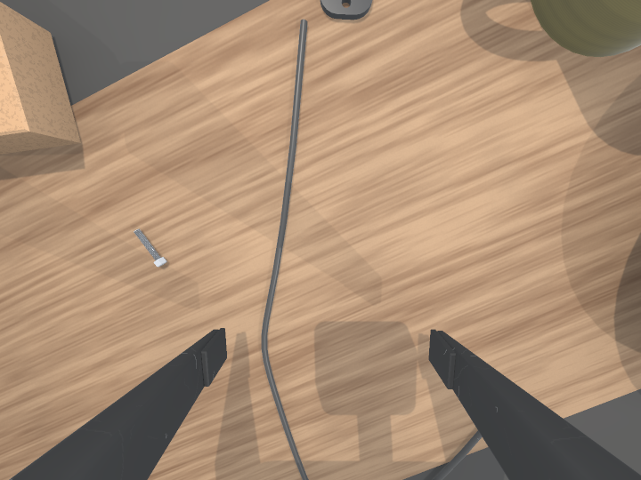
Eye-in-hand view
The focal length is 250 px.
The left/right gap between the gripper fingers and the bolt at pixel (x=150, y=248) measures 8.6 cm to the left.
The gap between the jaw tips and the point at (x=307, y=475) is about 10.1 cm.
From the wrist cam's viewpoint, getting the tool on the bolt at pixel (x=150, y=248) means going up.
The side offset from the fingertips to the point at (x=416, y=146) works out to 4.1 cm to the right.
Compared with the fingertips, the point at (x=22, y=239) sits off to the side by 15.0 cm to the left.
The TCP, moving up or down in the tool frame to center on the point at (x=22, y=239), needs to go 4.2 cm up.
